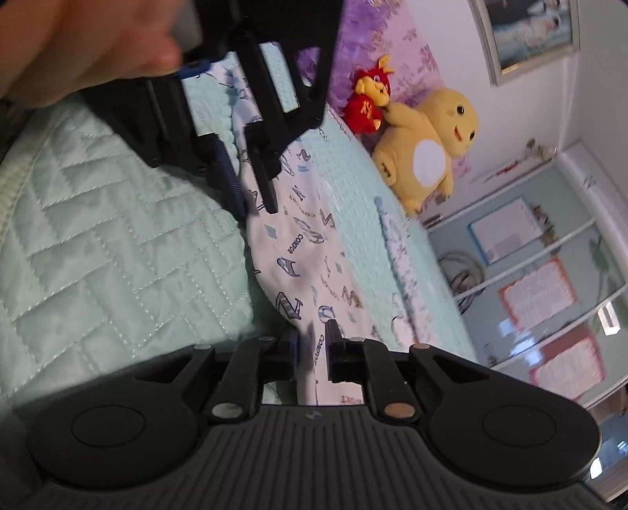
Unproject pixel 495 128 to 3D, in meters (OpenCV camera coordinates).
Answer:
(1.218, -0.874, 1.581)

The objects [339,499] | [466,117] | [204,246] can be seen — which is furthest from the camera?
[466,117]

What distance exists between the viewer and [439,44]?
1.004m

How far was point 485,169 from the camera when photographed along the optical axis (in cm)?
194.9

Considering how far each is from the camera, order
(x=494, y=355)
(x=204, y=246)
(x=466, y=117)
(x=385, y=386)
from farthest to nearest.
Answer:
(x=494, y=355) > (x=466, y=117) > (x=204, y=246) > (x=385, y=386)

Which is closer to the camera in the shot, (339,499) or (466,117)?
(339,499)

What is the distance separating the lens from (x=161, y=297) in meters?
0.103

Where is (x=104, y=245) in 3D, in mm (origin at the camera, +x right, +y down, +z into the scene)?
(-78, -4, 88)

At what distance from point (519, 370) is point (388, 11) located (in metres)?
2.375

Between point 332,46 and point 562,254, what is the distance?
258.3 cm

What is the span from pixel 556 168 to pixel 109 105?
3000mm

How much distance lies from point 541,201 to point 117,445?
2799 millimetres

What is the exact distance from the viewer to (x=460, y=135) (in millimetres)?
1102

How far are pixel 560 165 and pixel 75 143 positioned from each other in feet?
9.968

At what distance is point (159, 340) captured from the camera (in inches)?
3.68

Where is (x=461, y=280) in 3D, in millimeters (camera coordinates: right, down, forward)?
(1203, 194, 2213)

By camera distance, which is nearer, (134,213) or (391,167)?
(134,213)

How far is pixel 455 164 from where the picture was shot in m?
1.559

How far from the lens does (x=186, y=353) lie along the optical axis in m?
0.081

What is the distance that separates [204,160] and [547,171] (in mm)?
2899

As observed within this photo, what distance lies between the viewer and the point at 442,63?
1.108 metres

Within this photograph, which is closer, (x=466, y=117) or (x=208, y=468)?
(x=208, y=468)

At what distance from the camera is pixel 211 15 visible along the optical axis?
73 millimetres
